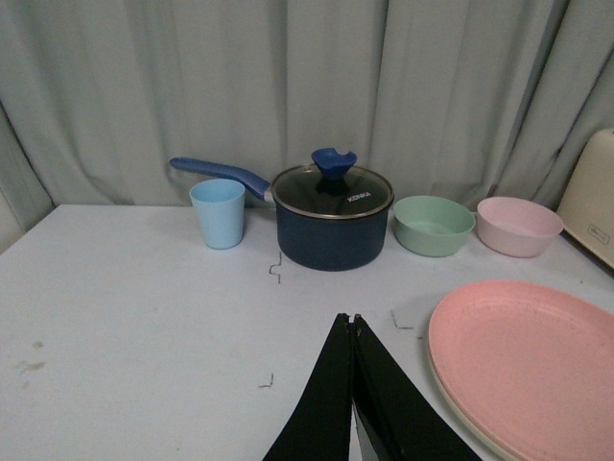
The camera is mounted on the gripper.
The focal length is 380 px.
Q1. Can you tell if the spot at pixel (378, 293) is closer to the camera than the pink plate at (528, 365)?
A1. no

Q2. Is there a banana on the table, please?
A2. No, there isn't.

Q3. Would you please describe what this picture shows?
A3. A dark gripper reaches over a white tabletop holding a light blue cup, a dark blue pot with a lid, a green bowl, a pink bowl, a large pink plate and part of a cream-colored object, with grey curtains behind.

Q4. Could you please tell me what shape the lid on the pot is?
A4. The lid on the pot is round.

